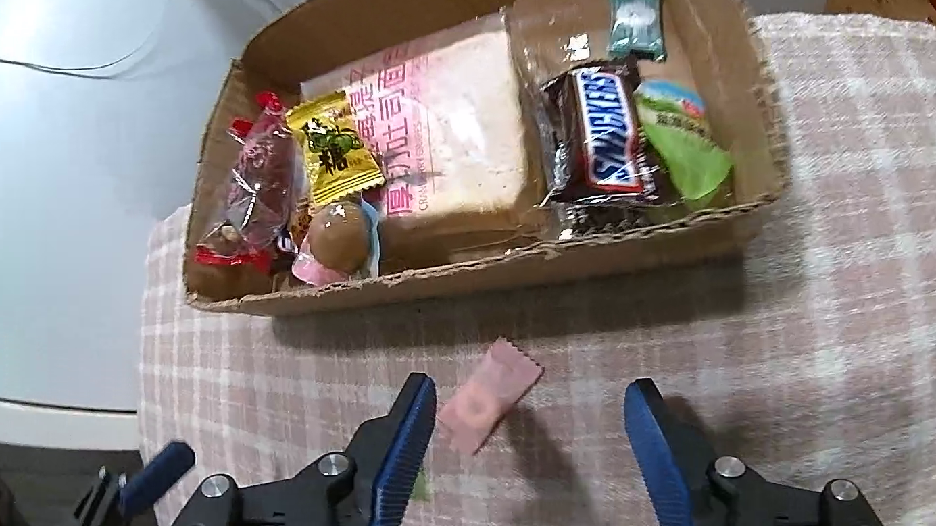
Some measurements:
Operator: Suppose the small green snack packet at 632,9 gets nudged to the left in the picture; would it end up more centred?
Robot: yes
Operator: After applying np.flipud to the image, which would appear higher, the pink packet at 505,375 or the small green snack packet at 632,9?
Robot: the pink packet
